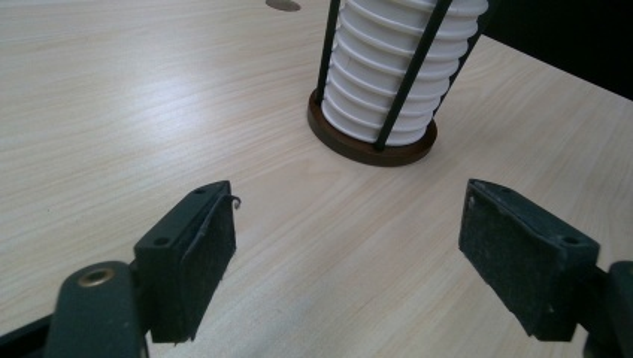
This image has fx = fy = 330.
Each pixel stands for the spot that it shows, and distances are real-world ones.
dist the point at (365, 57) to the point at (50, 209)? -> ~19 cm
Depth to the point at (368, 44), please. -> ~19 cm
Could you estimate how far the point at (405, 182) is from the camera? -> ~23 cm
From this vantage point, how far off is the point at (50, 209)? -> ~17 cm
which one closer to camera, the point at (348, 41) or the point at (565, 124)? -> the point at (348, 41)
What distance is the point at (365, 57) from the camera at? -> ~20 cm
